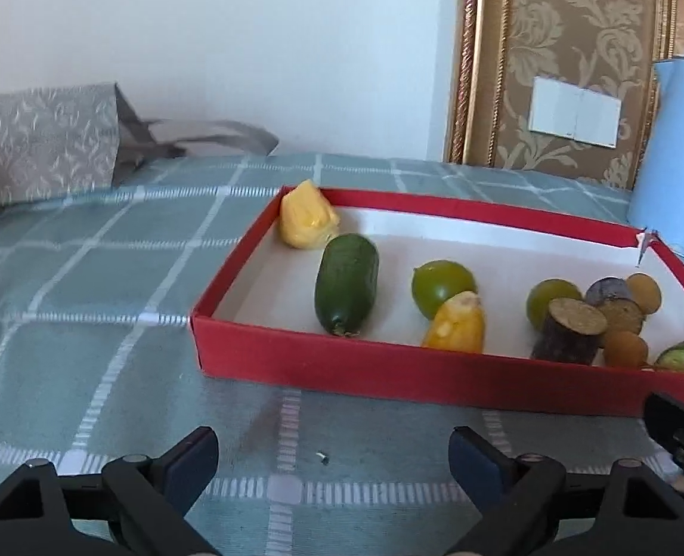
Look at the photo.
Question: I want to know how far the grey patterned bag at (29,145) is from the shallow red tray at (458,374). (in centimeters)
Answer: 49 centimeters.

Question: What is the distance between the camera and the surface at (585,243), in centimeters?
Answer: 33 centimeters.

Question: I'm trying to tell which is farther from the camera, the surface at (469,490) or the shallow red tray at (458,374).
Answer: The shallow red tray at (458,374).

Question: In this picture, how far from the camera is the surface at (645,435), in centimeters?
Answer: 18 centimeters.

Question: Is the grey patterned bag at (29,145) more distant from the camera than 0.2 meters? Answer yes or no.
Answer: Yes.

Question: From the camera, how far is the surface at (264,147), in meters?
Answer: 0.56 meters.

